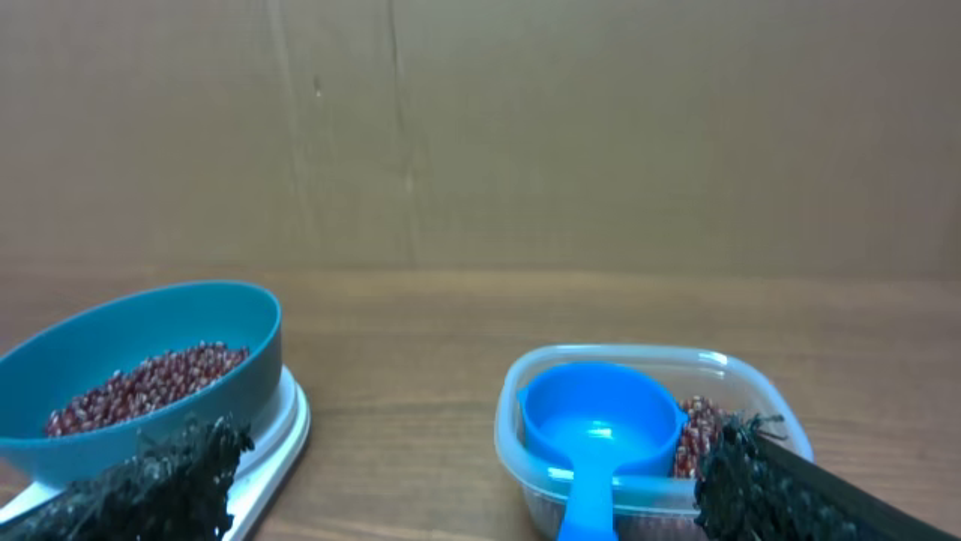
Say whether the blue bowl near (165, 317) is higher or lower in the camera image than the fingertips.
In the camera image, the blue bowl near (165, 317) appears higher than the fingertips.
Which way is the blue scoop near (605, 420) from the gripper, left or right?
Should be right.
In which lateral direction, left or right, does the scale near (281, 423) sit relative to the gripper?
It's left for the scale near (281, 423).
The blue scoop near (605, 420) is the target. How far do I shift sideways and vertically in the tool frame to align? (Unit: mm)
Go 82 mm right and 147 mm down.
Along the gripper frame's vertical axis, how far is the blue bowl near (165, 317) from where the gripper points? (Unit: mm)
Move the gripper 119 mm down.
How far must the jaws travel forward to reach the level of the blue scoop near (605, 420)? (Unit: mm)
About 173 mm.
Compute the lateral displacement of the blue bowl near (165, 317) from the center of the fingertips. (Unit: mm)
From here, 242 mm left.
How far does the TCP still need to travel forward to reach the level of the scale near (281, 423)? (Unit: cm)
18 cm from the fingertips.
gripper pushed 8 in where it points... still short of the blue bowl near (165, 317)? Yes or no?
Yes
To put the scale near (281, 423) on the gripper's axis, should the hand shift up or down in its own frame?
The gripper should go down.
